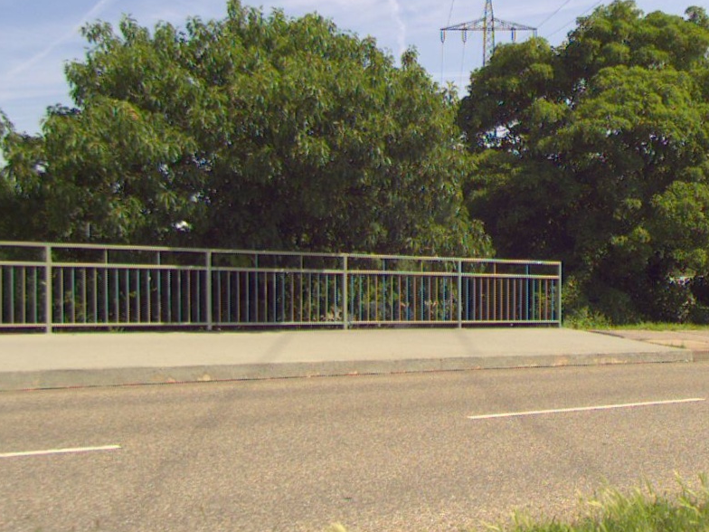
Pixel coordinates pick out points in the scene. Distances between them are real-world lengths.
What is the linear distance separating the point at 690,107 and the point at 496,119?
24.3ft

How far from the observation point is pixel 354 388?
10.9 metres

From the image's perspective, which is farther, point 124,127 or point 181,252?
point 181,252

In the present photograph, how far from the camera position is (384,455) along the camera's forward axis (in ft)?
22.6

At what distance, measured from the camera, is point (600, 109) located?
23.8 metres

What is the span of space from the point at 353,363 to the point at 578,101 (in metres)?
15.8

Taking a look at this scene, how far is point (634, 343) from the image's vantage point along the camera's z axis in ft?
50.8

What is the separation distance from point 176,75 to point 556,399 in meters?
9.42

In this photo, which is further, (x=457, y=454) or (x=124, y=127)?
(x=124, y=127)

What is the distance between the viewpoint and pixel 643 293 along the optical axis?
25.9 m

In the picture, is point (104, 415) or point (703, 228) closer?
point (104, 415)

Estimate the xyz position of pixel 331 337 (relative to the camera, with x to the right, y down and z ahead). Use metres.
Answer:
(-0.35, 1.12, 14.58)

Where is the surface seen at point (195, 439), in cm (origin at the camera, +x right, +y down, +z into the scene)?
(-133, 140, 767)

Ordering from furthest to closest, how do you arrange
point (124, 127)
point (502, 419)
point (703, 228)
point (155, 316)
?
point (703, 228)
point (155, 316)
point (124, 127)
point (502, 419)

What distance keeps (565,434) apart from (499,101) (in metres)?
20.6

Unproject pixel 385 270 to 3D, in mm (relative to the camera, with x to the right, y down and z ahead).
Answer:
(640, 88, 17774)

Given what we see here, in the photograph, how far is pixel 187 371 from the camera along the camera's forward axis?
10651mm

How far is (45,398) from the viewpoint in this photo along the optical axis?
32.5 ft

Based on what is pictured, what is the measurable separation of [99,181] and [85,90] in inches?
69.5

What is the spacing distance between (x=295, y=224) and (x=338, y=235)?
4.28 feet

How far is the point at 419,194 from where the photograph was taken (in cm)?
1600

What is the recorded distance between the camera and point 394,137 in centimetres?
1401

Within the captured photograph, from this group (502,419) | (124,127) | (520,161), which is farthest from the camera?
(520,161)
